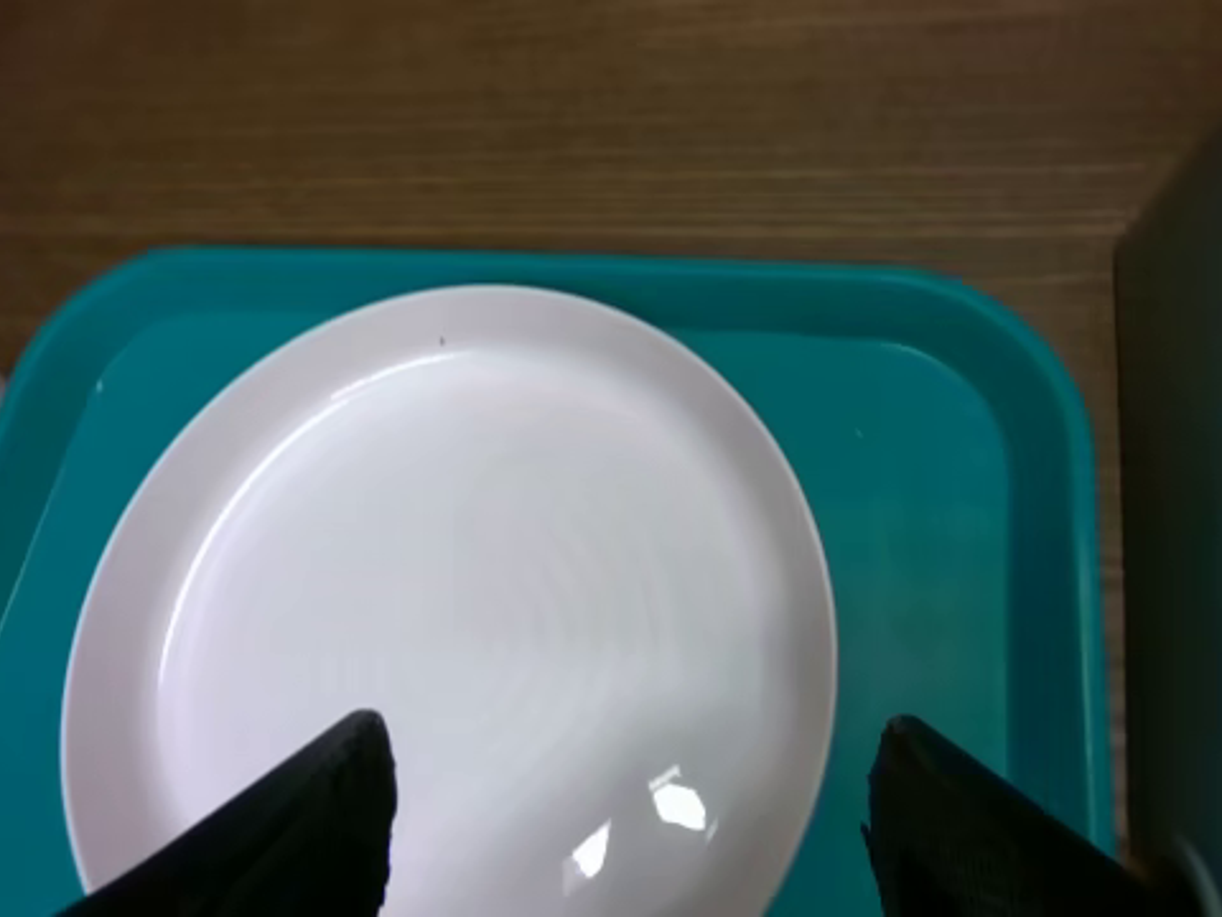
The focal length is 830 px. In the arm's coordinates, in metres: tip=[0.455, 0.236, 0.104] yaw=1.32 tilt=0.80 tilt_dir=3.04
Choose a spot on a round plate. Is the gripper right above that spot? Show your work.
Round plate: pixel (464, 533)
Spot straight below the gripper: (693, 761)
Error right in the picture ~ -0.060 m
Error up in the picture ~ 0.056 m
Picture right, in the arm's axes = (cos(yaw), sin(yaw)) = (cos(1.32), sin(1.32)) = (0.248, 0.969)
Picture up, in the arm's axes = (-sin(yaw), cos(yaw)) = (-0.969, 0.248)
Move = error right * picture right + error up * picture up = -0.060 * (0.248, 0.969) + 0.056 * (-0.969, 0.248) = (-0.069, -0.044) m
Goal = tip + move = (0.455, 0.236) + (-0.069, -0.044) = (0.386, 0.192) m
Distance to move = sqrt((-0.069)**2 + (-0.044)**2) = 0.082 m
Lined up (within 0.02 m)? 0.082 >= 0.02, so no
